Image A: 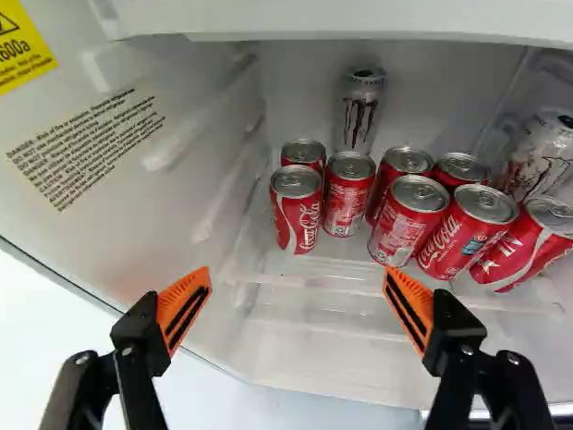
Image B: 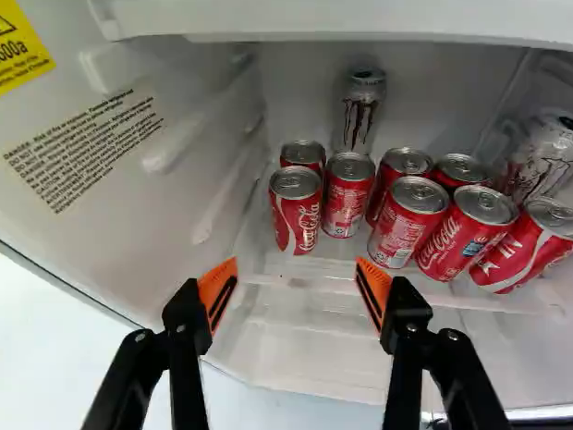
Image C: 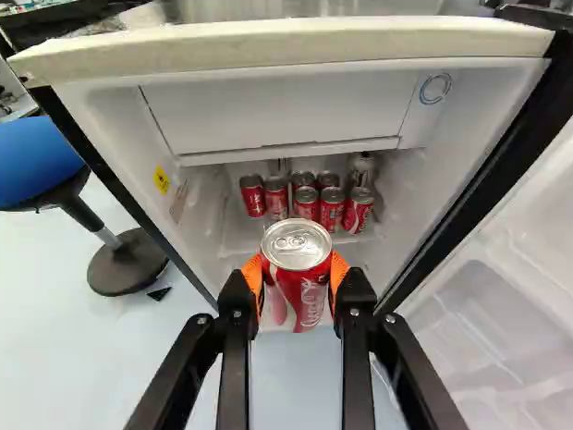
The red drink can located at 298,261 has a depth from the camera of 13.5 cm.
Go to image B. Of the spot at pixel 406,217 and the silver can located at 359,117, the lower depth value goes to the spot at pixel 406,217.
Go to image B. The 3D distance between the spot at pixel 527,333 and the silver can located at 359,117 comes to 35.6 cm.
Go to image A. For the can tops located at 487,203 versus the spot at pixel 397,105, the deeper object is the spot at pixel 397,105.
